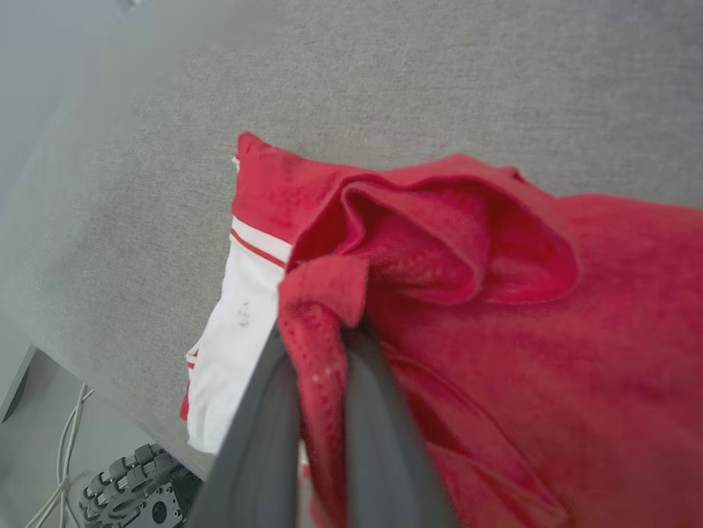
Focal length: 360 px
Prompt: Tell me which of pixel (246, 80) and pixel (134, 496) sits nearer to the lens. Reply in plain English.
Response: Pixel (246, 80) is the nearer one.

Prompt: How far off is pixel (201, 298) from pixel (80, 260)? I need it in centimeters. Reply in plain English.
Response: Roughly 16.7 centimetres in a straight line.

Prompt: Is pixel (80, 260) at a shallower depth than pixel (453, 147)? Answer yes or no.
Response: No

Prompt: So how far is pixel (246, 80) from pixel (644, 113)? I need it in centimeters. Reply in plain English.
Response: It's about 26.4 centimetres.

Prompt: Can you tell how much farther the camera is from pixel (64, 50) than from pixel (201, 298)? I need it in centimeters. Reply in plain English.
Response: Roughly 47.7 centimetres farther from the camera.

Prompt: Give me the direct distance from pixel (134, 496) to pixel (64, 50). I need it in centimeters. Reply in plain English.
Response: My estimate is 89.8 centimetres.

